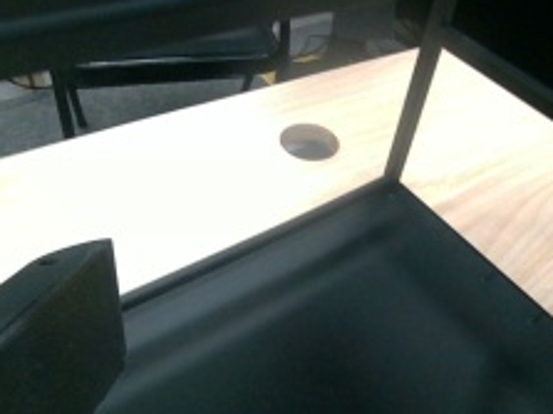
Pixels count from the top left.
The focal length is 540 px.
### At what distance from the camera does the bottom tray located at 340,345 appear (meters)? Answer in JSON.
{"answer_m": 0.283}

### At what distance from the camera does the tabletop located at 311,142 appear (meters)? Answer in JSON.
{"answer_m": 0.409}

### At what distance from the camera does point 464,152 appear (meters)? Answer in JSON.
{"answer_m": 0.418}

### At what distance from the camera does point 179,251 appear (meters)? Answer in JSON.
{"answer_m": 0.323}

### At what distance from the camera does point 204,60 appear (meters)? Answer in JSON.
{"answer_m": 0.909}

